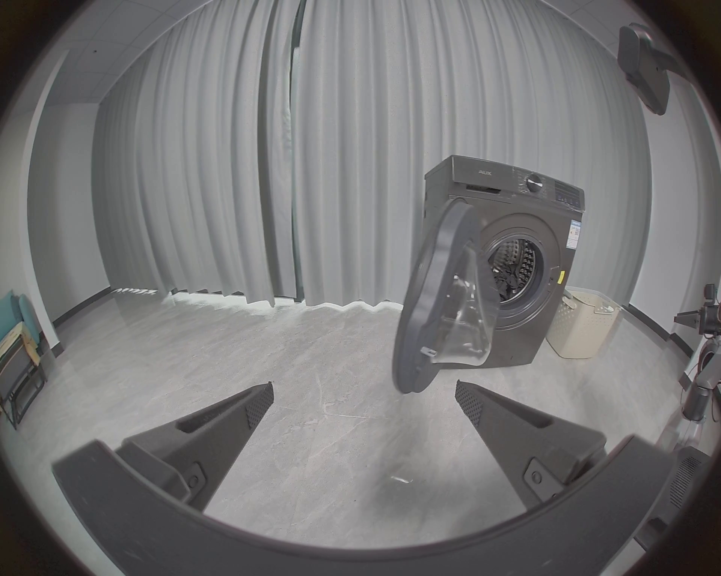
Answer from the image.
- Straight-line distance, the point at (267, 186) to the point at (460, 272)?
[A] 0.720 m [B] 0.438 m [C] 1.183 m [D] 0.267 m
- C
- Straight-line distance, the point at (272, 442) to the point at (220, 177)?
[A] 5.400 m [B] 1.371 m [C] 2.721 m [D] 10.717 m
- B
- Straight-line distance, the point at (456, 237) to the point at (221, 309)?
[A] 0.582 m [B] 1.609 m [C] 0.967 m
- B
